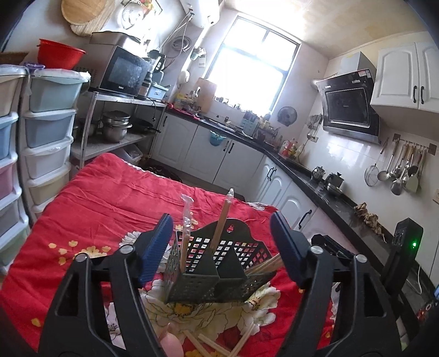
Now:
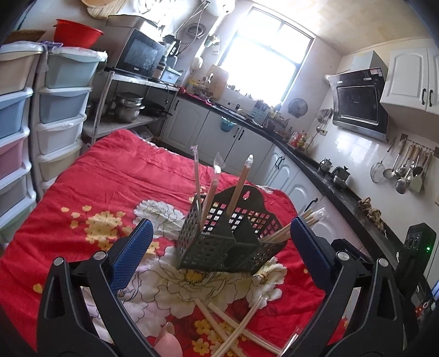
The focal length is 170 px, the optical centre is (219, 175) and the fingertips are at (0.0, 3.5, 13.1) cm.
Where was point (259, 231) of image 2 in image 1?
[248, 259]
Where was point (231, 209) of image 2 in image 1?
[215, 244]
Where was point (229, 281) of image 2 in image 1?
[218, 312]
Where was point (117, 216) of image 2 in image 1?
[103, 251]
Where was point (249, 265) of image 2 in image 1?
[239, 294]
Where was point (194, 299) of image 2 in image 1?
[184, 331]
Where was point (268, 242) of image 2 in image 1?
[256, 274]
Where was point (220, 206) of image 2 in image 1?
[203, 241]
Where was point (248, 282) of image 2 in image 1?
[239, 310]
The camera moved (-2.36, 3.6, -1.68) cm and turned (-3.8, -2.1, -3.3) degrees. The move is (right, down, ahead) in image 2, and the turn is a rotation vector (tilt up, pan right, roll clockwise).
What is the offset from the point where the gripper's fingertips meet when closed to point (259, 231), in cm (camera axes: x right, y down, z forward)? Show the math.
Same point in image 1: (248, 259)
Lens distortion: too large to triangulate
Depth ≈ 34.4 cm
Right of the camera ≈ 8.6 cm
Down from the camera ≈ 12.2 cm
From the fingertips = (right, down, depth) - fingertips = (8.6, 12.2, 34.4) - (0.0, 3.5, 13.1) = (8.6, 8.7, 21.3) cm
Between the fingers? no
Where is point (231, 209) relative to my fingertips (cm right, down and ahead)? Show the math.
Same point in image 1: (215, 244)
Lens distortion: too large to triangulate
Depth ≈ 28.9 cm
Right of the camera ≈ 2.2 cm
Down from the camera ≈ 6.0 cm
From the fingertips = (right, down, depth) - fingertips = (2.2, 6.0, 28.9) - (0.0, 3.5, 13.1) = (2.2, 2.5, 15.8) cm
Between the fingers? no
